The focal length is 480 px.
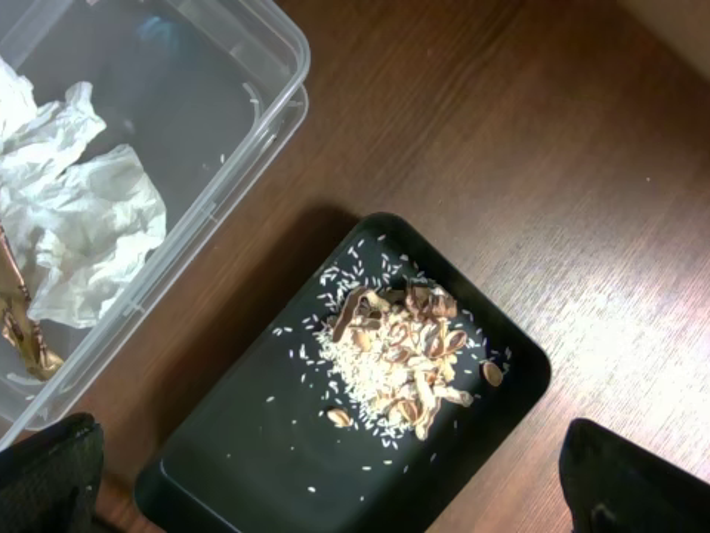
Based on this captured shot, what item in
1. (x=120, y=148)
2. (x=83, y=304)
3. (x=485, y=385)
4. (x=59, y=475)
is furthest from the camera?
(x=485, y=385)

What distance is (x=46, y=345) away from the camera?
31.4 cm

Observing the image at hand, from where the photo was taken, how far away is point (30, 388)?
33.3 centimetres

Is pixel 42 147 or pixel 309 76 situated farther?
pixel 309 76

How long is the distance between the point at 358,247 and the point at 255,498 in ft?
0.687

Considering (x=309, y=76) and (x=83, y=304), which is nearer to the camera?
(x=83, y=304)

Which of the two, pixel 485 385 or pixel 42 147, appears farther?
pixel 485 385

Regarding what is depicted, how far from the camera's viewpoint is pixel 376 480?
0.383m

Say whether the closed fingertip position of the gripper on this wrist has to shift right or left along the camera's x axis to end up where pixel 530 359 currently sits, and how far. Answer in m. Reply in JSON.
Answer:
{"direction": "right", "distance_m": 0.138}

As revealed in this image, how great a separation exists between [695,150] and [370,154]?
279 millimetres

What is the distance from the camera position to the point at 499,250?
1.288 ft

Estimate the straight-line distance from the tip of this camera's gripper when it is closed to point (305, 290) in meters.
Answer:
0.264

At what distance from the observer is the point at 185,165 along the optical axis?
349 millimetres

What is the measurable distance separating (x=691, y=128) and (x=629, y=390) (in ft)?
0.742

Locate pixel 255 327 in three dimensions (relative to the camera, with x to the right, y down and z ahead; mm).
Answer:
(-77, 47, 363)

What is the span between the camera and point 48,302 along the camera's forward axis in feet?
0.943

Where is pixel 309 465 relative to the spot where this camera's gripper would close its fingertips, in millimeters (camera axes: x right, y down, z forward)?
(-30, 121, 279)

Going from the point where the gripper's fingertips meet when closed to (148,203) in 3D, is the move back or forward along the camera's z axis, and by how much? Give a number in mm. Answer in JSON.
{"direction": "forward", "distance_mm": 220}

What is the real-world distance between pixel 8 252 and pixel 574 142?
1.379 ft

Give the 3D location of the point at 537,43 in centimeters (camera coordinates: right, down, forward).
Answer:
(14.6, -17.8, 39.0)

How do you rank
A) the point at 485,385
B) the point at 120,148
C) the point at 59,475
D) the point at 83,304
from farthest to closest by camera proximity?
the point at 485,385
the point at 120,148
the point at 83,304
the point at 59,475

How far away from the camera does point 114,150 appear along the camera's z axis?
32.5 cm

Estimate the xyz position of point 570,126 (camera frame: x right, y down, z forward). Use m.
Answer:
(0.174, -0.113, 0.397)

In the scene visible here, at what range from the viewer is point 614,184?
40.6cm

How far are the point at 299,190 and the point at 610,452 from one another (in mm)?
308

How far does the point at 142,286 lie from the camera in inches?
11.42

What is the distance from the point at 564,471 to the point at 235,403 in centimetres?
30.3
